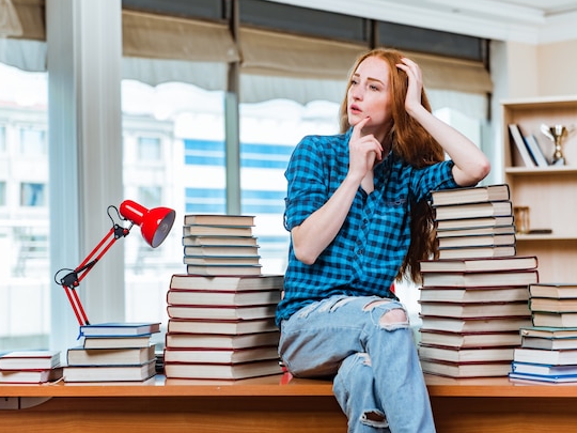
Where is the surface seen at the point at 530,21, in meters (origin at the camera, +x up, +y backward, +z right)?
(1.42, -6.49, 1.77)

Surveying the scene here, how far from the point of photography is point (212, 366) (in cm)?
225

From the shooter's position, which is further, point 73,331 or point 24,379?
point 73,331

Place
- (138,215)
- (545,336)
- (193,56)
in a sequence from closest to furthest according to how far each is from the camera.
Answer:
(545,336) < (138,215) < (193,56)

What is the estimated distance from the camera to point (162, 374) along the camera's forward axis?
2.39 m

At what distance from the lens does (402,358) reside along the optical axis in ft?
6.31

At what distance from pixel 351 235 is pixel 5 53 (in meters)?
2.72

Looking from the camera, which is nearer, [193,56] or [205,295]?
[205,295]

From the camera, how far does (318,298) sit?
2.22m

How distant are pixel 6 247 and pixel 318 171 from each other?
250 cm

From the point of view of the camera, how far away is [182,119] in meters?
5.11

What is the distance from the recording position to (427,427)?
1868 mm

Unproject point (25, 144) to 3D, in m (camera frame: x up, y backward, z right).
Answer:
(0.36, -4.40, -1.31)

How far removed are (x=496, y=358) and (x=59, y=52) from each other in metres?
3.00

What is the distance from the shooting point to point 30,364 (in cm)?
226

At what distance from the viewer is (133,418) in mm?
2263

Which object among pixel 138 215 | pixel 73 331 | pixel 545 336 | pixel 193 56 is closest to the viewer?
pixel 545 336

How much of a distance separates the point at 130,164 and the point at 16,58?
0.86 metres

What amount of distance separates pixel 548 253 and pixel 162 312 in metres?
2.32

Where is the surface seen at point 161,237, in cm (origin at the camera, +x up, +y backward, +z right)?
(-6, -253, -36)

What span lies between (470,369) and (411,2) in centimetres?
425

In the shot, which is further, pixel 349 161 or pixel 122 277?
pixel 122 277

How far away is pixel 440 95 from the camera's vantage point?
6374 mm
